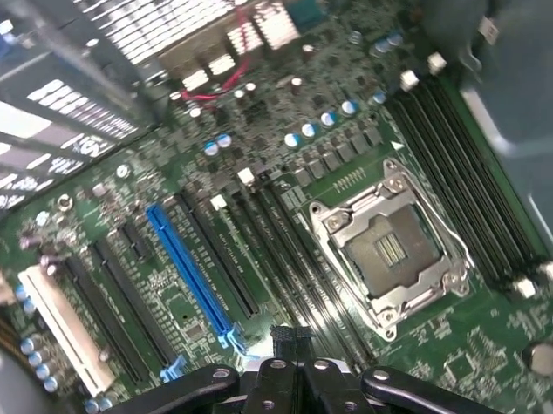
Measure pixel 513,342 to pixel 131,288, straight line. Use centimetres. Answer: Taking depth into account, pixel 513,342 and pixel 131,288 are 25.5 cm apart.
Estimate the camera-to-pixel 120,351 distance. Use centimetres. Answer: From the viewpoint of this photo, pixel 120,351 is 21.1 cm away.
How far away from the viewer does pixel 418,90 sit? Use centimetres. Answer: The distance from the camera to pixel 418,90 is 21.4 cm.
